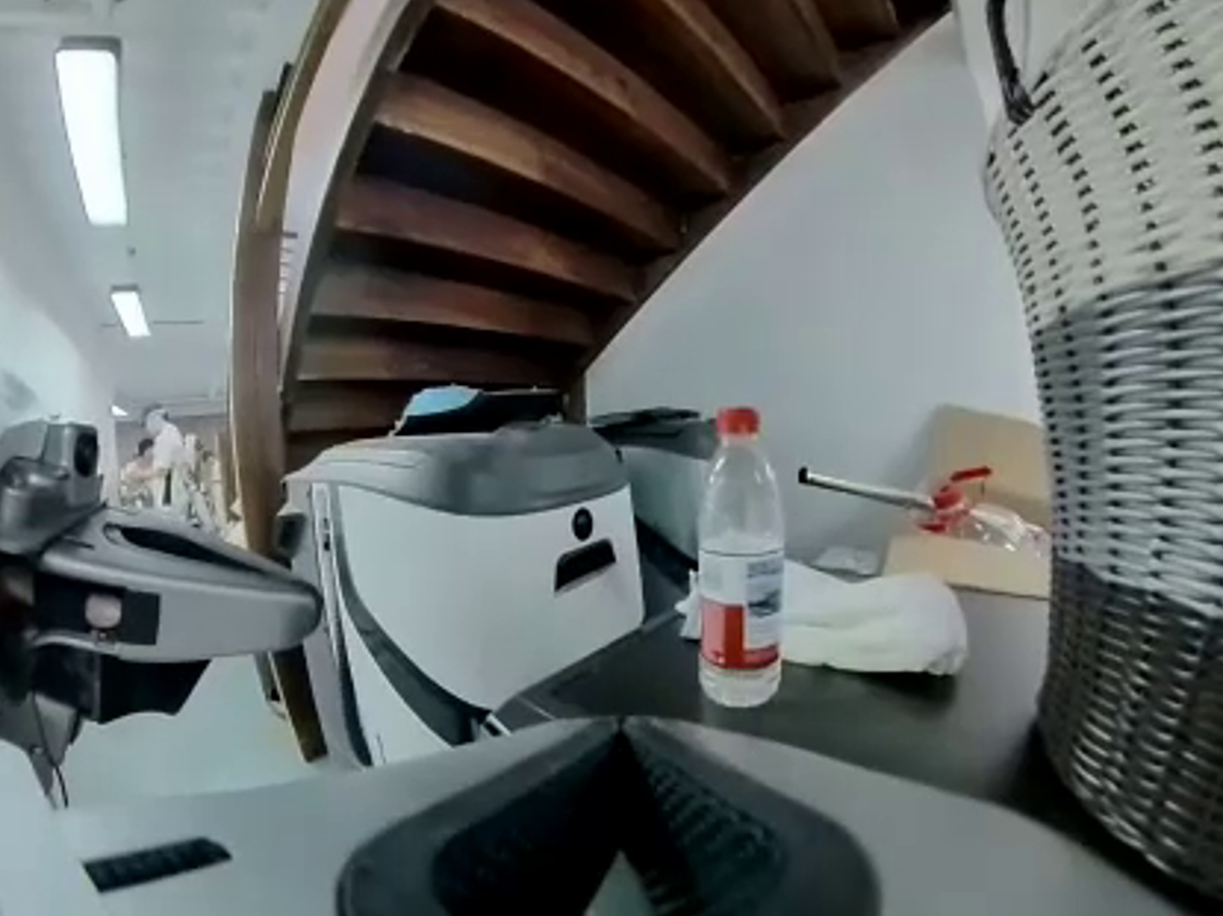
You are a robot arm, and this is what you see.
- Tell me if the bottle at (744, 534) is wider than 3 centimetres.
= Yep
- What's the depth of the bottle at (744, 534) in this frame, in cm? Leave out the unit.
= 30.3
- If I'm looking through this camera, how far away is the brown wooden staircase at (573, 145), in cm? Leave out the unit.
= 108.6
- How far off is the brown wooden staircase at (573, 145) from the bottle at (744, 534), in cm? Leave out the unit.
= 135.3
